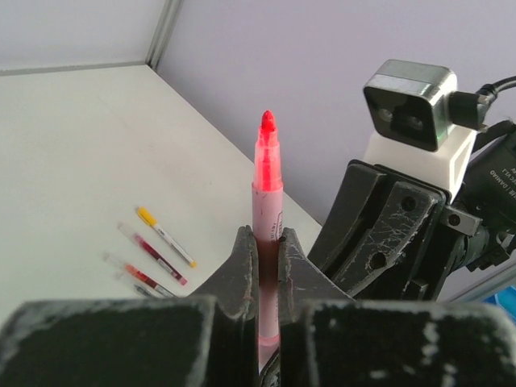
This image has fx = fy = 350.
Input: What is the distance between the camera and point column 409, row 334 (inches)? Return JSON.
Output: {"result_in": 1.2}
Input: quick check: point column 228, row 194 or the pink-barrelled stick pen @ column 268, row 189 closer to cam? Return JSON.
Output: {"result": "pink-barrelled stick pen @ column 268, row 189"}
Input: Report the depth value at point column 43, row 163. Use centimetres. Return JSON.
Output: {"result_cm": 59.1}
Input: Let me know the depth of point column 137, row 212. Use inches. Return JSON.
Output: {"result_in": 24.2}
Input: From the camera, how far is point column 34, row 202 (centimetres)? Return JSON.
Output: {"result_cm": 53.8}
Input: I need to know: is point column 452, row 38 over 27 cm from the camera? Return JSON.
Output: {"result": true}
